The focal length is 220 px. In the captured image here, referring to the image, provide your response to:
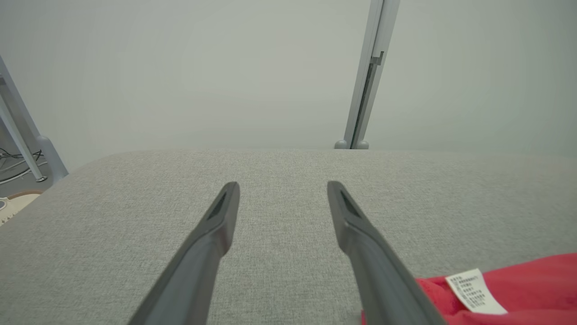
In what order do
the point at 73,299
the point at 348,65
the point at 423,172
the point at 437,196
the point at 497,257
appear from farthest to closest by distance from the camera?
the point at 348,65, the point at 423,172, the point at 437,196, the point at 497,257, the point at 73,299

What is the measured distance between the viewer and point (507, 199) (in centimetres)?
27.7

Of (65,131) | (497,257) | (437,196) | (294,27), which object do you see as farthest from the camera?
(65,131)

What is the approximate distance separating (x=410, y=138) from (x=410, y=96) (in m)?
0.15

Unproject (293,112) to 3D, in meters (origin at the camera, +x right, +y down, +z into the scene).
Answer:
(0.015, -0.182, 0.674)

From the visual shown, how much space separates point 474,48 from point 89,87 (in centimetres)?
108.5

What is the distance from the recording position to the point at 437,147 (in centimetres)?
76.2

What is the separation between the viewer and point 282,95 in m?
0.64

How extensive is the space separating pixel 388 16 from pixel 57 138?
3.435 ft

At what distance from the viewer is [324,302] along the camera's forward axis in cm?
16.3

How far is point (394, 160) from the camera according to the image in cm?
36.7

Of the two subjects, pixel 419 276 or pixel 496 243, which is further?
pixel 496 243

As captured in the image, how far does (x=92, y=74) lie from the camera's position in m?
0.58

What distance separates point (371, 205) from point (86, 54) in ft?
2.55

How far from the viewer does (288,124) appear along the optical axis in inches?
27.34

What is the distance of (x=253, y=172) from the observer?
0.31 m

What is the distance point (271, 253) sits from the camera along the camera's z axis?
0.20 meters

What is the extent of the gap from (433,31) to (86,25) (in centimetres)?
89.1

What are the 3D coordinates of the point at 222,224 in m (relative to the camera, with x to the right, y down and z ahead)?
(-0.023, 0.018, 0.077)

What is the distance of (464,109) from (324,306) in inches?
31.79

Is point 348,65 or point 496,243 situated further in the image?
point 348,65

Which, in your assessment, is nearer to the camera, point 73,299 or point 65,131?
point 73,299

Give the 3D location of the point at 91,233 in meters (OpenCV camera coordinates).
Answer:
(-0.197, 0.061, 0.212)
